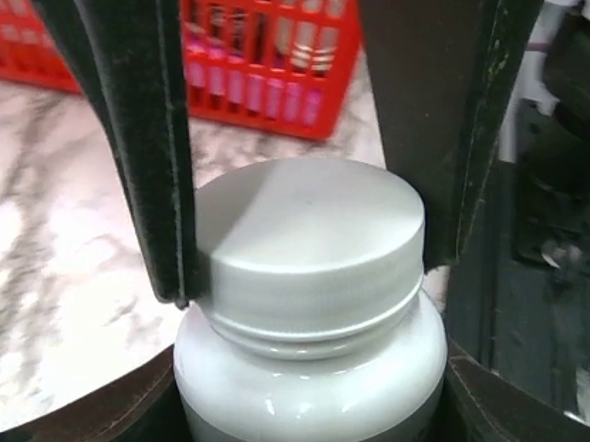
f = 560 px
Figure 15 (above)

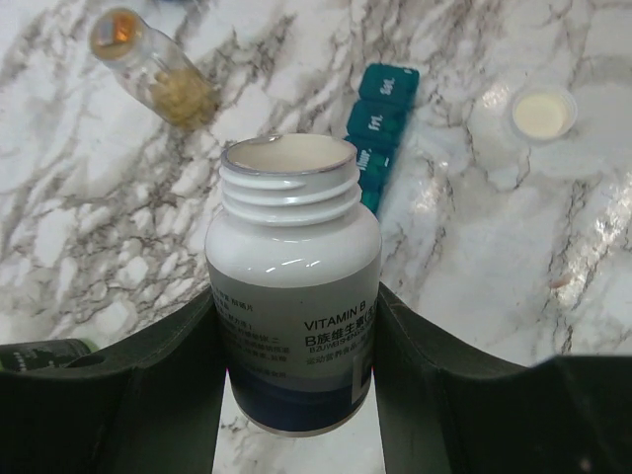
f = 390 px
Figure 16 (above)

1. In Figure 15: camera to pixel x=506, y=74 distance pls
7.7 cm
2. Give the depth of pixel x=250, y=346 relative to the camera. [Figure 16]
10.4 cm
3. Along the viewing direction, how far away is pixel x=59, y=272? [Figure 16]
34.3 cm
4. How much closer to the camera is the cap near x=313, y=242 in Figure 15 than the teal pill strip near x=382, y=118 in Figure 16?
19.2 cm
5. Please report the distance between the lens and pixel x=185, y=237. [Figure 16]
31.9 cm
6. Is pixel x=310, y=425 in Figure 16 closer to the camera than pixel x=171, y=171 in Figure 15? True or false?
false
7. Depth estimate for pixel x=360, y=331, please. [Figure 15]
7.9 cm
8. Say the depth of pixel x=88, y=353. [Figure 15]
32.1 cm
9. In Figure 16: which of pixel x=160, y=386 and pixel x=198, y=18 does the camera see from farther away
pixel x=198, y=18
